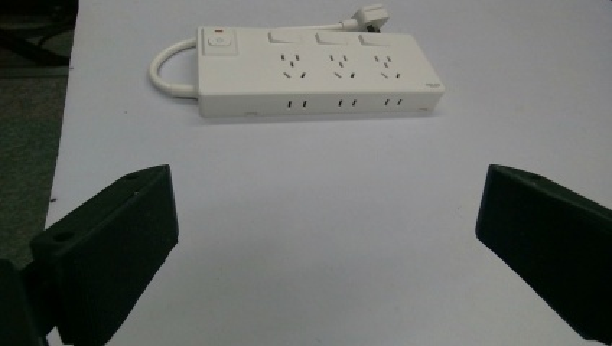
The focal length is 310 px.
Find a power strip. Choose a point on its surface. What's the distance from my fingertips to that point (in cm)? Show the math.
Where the fingertips would meet: at (334, 178), depth: about 11.2 cm
Power strip: at (282, 71), depth: about 25.8 cm
Ahead = object depth - fingertip depth = 25.8 - 11.2 = 14.6 cm
Right of the fingertips: about -3.0 cm
Down from the fingertips: about -8.6 cm
Distance = sqrt(ahead^2 + right^2 + down^2) = sqrt(14.6^2 + (-3.0)^2 + (-8.6)^2) = 17.2 cm
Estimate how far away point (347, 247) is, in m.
0.209
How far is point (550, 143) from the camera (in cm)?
30.0
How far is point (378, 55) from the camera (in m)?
0.291
